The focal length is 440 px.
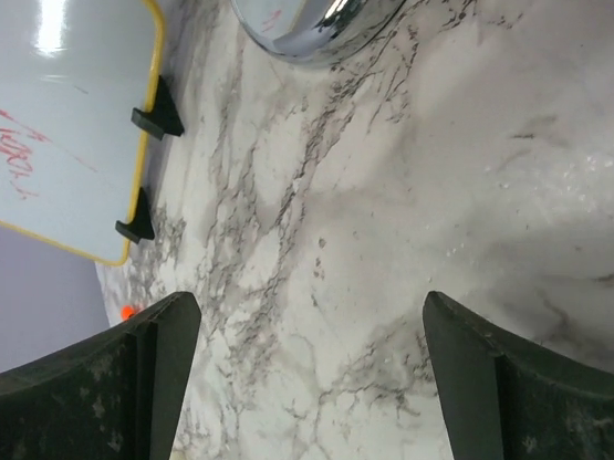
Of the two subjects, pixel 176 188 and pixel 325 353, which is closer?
pixel 325 353

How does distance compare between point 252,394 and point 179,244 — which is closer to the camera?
point 252,394

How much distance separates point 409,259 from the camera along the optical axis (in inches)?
7.11

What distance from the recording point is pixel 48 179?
0.451 meters

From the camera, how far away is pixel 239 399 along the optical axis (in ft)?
1.165

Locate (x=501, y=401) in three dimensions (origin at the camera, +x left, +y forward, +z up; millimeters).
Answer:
(-39, 83, -34)

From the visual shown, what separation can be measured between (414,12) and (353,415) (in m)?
0.193

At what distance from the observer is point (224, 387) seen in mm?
380

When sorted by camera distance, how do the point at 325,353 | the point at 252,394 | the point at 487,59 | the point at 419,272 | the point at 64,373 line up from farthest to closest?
the point at 252,394, the point at 325,353, the point at 419,272, the point at 487,59, the point at 64,373

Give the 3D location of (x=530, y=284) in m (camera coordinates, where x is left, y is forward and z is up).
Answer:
(-0.073, 0.138, -0.018)

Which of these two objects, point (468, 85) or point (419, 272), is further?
point (419, 272)

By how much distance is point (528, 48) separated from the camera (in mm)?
130

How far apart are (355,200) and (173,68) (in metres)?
0.253

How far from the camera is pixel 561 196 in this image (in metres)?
0.127

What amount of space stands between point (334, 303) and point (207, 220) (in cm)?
16.9

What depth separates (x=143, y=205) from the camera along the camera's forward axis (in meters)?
0.484

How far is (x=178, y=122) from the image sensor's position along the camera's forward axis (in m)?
0.374

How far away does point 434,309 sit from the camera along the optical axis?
0.136m

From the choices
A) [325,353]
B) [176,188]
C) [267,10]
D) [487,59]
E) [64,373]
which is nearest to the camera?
[64,373]

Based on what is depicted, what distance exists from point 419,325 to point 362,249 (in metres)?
0.045

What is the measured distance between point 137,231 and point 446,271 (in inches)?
15.09

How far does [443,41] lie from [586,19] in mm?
49

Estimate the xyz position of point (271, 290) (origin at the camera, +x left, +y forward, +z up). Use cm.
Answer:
(2.3, 28.4, -4.0)
